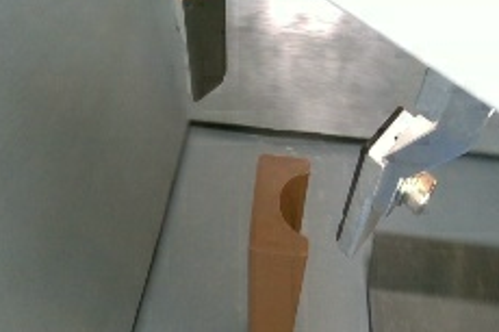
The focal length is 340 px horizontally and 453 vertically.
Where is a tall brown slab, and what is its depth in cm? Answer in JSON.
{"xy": [278, 257], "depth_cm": 16.2}
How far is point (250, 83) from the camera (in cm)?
40.3
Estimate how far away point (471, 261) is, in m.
0.298
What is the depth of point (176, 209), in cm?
36.2
